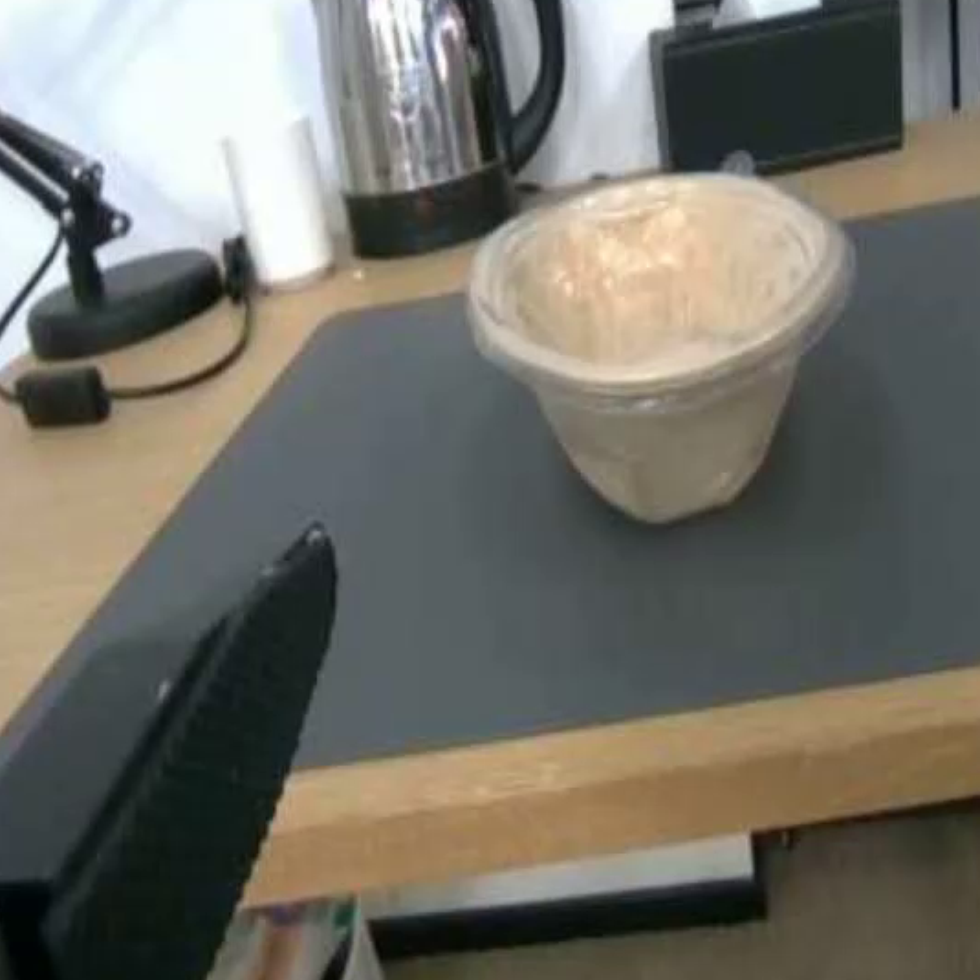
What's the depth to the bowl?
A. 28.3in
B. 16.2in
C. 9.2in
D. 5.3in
B
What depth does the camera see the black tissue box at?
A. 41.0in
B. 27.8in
B
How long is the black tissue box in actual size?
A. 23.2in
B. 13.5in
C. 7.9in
C
